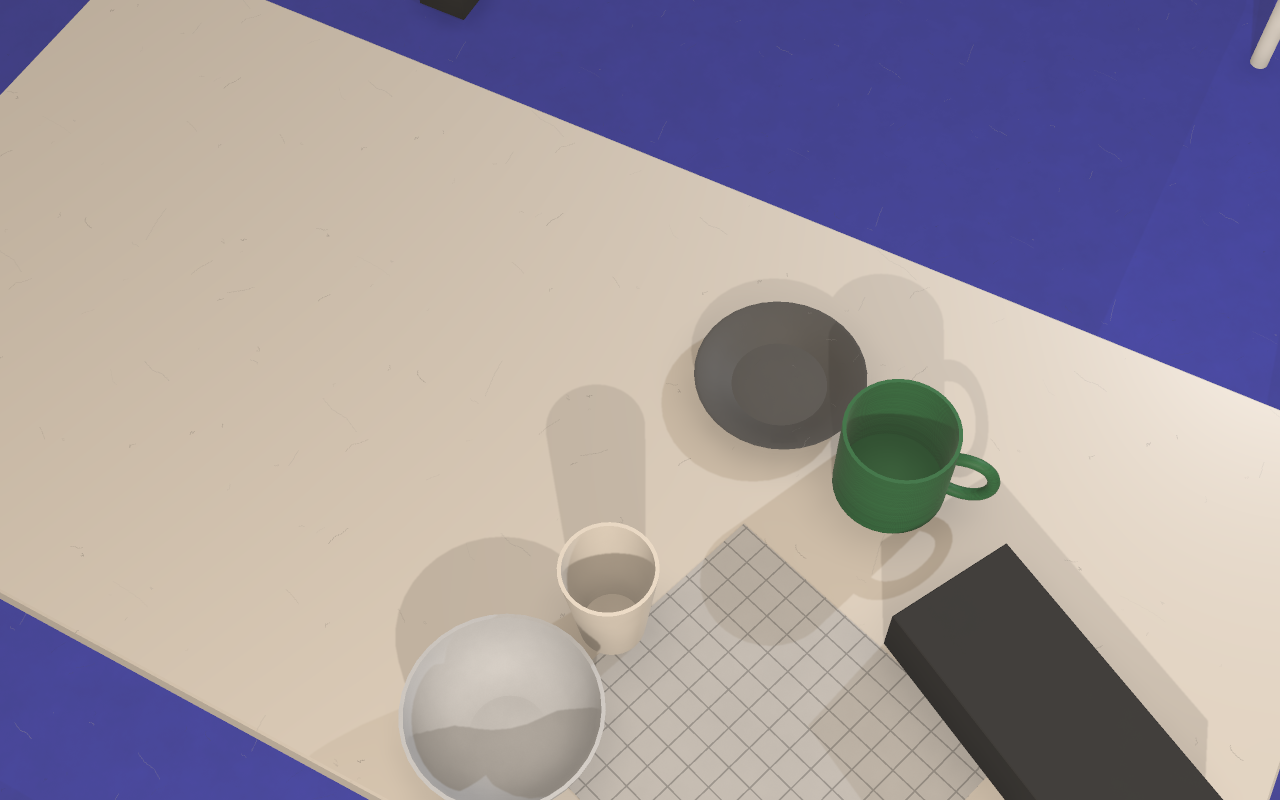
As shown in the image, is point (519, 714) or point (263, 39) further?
point (263, 39)

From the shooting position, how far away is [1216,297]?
2.34m

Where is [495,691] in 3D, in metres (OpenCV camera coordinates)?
(-0.108, 0.219, 1.186)

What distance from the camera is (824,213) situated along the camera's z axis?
7.970 ft

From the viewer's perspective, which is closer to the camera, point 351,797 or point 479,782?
point 479,782

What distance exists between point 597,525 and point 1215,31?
1.89 metres

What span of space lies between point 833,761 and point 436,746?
0.29 m

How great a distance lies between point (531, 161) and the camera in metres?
1.45

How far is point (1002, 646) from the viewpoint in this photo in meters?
1.15

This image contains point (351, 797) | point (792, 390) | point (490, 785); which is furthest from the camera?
point (351, 797)

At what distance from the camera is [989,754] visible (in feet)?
3.69

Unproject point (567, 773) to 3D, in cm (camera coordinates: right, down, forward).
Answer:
(-5.2, 26.8, 113.4)

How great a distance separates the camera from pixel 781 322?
1340 millimetres

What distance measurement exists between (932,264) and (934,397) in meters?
1.19

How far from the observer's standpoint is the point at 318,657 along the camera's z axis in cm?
120.8

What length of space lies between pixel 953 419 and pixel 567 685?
14.04 inches

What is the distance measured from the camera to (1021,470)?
1.28m

